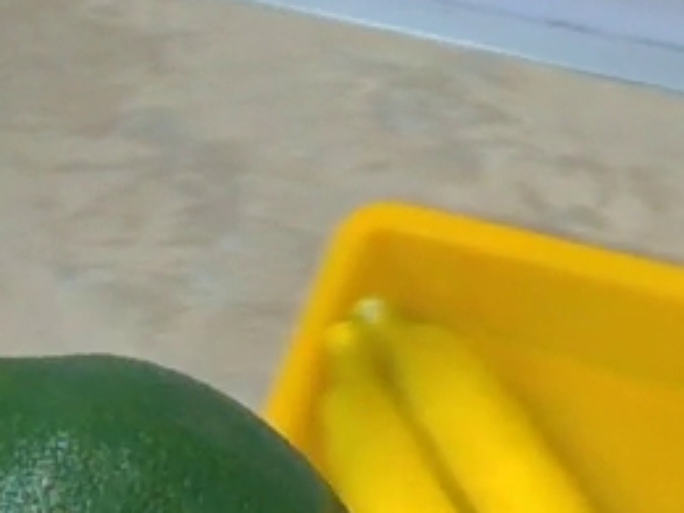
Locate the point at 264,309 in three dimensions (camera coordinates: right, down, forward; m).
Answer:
(-0.033, 0.022, 0.477)

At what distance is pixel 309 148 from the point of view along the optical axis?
20.21 inches

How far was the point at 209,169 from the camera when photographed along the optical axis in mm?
514

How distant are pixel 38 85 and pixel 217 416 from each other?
44.1cm

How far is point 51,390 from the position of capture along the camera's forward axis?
0.14 meters

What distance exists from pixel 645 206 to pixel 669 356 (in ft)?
0.26

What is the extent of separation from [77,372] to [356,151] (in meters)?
0.38

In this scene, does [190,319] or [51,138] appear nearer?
[190,319]

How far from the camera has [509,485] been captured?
1.287 ft

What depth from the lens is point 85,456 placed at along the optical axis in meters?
0.13

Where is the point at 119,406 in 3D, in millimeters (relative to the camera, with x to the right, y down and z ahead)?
(-27, 18, 134)

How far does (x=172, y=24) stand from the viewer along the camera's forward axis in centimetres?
55.6

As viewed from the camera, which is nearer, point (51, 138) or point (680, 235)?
point (680, 235)

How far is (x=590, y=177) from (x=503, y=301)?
0.288 feet

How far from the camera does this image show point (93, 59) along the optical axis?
552 mm

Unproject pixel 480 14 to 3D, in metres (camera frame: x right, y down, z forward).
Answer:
(0.058, -0.106, 0.540)

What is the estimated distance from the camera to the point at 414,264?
0.43 m

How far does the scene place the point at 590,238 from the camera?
1.567 feet

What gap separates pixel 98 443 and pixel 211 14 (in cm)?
45.0

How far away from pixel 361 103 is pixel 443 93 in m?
0.04
